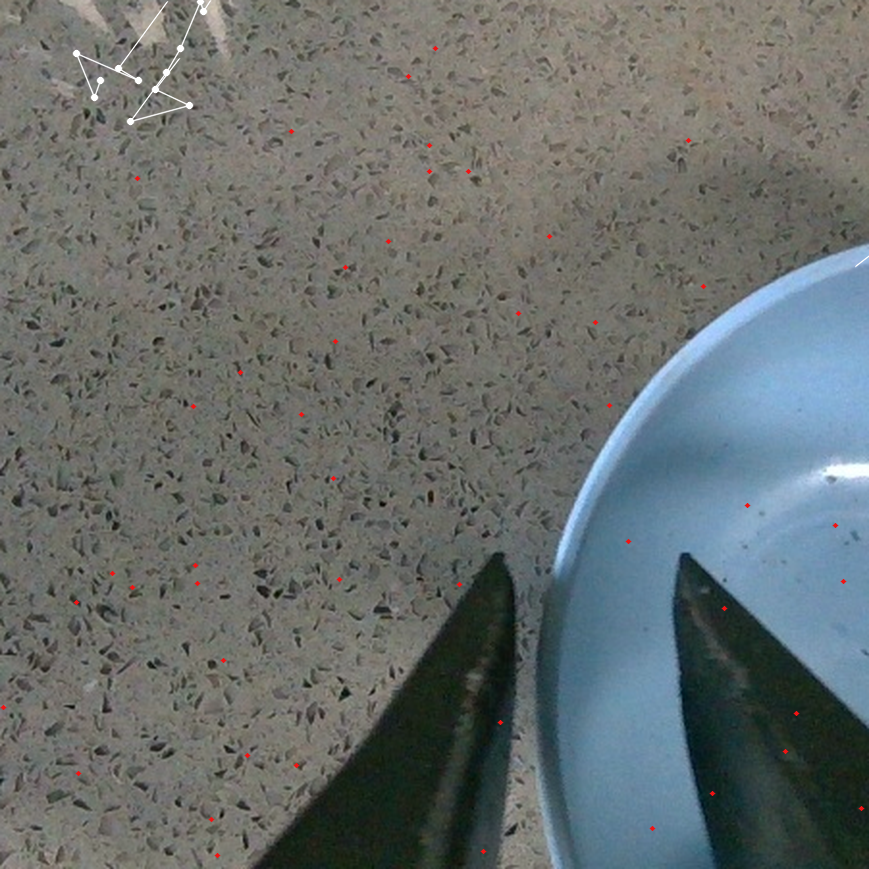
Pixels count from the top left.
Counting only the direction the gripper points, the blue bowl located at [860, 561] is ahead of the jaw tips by 4 cm.
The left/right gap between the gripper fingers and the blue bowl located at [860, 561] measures 6 cm right.
